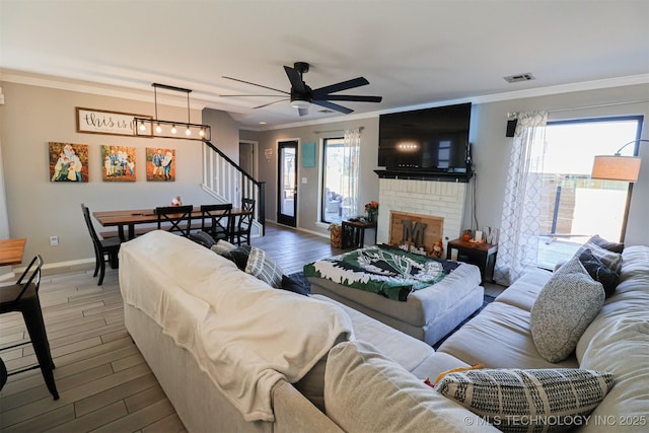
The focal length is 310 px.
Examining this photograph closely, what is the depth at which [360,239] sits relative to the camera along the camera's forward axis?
19.4 feet

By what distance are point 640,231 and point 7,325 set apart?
20.8ft

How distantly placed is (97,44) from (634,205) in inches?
220

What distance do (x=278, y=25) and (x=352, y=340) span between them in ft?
7.57

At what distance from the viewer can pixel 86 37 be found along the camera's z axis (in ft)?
8.83

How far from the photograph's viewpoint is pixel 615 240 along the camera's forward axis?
3.53 m

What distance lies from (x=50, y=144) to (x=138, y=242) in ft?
10.1

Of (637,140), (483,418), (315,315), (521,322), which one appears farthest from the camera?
(637,140)

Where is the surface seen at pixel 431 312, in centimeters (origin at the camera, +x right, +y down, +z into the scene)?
(87, 78, 253)

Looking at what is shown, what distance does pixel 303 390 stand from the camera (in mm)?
1075

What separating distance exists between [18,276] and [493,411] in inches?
211

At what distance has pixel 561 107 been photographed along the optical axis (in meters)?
3.74

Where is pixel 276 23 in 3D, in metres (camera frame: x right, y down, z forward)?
(-0.36, -1.44, 2.33)

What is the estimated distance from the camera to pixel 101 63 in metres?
3.40

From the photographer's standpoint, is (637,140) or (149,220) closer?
(637,140)

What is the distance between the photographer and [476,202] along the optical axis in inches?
180

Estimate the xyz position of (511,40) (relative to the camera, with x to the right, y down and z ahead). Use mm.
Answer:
(1484, -1399, 2471)

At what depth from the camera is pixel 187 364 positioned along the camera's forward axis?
63.0 inches

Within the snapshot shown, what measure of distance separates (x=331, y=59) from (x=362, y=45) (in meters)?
0.44

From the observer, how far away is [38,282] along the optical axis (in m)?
2.00

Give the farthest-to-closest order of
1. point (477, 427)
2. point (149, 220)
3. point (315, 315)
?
point (149, 220)
point (315, 315)
point (477, 427)

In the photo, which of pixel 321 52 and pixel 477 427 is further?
pixel 321 52

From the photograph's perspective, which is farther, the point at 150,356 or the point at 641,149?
the point at 641,149
